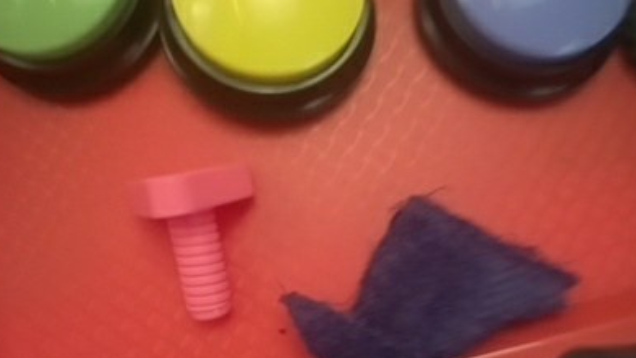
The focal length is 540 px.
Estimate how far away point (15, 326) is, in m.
0.219
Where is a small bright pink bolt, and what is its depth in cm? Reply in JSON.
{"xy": [182, 198], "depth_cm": 19.5}
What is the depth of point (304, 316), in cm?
19.8
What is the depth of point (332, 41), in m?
0.198
